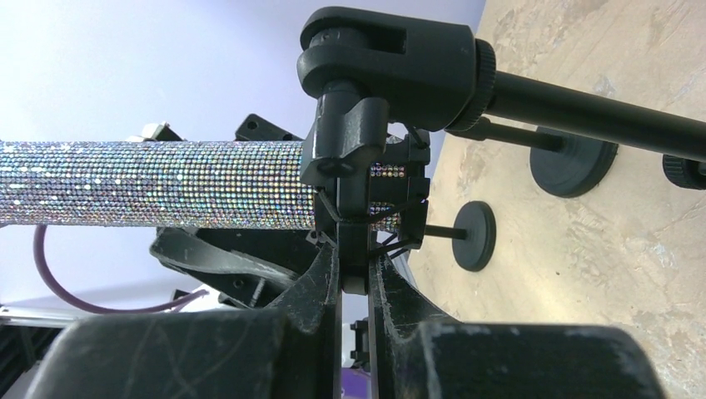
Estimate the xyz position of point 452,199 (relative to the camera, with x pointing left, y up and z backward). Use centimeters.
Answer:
(-17.0, 1.0, -66.5)

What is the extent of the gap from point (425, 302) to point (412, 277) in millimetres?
746

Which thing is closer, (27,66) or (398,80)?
(398,80)

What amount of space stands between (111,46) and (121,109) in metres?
0.114

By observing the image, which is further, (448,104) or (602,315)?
(602,315)

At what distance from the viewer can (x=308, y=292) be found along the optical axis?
0.090 metres

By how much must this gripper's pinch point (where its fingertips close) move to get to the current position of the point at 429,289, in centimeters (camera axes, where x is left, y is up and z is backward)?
(-13.9, -14.3, -56.6)

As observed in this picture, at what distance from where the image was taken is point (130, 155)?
0.159 metres

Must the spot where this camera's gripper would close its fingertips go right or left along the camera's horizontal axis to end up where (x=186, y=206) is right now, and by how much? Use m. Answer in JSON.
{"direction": "left", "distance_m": 0.074}

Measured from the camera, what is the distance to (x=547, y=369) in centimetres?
3.1

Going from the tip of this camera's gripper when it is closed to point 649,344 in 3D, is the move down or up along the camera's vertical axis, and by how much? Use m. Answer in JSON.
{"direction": "down", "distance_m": 0.085}

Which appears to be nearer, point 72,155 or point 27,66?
point 72,155

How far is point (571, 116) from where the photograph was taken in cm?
11.1

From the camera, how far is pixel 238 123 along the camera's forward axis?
73.3 cm

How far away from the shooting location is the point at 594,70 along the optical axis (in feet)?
1.230

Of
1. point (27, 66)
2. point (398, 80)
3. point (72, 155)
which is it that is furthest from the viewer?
point (27, 66)

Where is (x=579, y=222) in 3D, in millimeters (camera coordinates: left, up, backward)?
(-225, -18, -369)

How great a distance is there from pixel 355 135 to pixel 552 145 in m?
0.352

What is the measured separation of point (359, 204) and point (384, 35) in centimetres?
5.5

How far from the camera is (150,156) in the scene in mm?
159

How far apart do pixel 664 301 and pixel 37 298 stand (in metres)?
1.106

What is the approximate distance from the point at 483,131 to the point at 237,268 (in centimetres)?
26.7

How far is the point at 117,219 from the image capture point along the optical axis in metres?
0.163

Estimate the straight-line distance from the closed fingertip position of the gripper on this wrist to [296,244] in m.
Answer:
0.116

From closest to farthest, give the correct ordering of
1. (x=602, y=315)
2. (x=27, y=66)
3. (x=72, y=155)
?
(x=72, y=155)
(x=602, y=315)
(x=27, y=66)

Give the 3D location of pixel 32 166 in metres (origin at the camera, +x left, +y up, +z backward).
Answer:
(0.145, 0.017, -0.158)

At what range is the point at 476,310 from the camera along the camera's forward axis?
535mm
